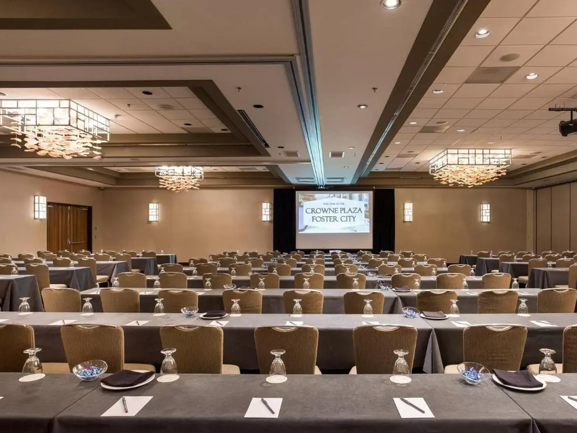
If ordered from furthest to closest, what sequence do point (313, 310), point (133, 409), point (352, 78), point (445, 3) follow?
1. point (352, 78)
2. point (313, 310)
3. point (445, 3)
4. point (133, 409)

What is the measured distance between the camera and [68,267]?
30.4 ft

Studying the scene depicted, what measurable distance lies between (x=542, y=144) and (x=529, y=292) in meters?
7.62

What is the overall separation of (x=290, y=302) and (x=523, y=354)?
2565 millimetres

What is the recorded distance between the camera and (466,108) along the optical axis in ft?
26.3

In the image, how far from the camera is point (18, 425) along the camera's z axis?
1922 millimetres

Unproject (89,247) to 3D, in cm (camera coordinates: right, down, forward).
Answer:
(-845, 136, 1929)

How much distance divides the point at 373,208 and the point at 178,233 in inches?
342

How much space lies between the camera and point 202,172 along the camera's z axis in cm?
1553

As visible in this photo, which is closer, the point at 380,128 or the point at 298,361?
the point at 298,361

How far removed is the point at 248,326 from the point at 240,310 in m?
1.26

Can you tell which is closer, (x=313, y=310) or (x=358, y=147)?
(x=313, y=310)

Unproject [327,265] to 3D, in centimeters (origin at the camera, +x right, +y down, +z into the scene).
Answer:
(98, 121, 1060)

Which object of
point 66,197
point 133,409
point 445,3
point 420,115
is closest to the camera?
point 133,409

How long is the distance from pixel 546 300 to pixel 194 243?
16.4 m

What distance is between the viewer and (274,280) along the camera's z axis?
22.1 ft

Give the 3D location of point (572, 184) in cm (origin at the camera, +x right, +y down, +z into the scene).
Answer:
(1100, -124, 1577)

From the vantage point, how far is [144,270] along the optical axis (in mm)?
12926

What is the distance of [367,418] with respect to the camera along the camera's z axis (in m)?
1.77

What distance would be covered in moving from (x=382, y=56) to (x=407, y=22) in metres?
0.87

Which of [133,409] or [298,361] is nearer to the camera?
[133,409]

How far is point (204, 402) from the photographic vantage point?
2.01m

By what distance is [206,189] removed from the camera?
1934 centimetres
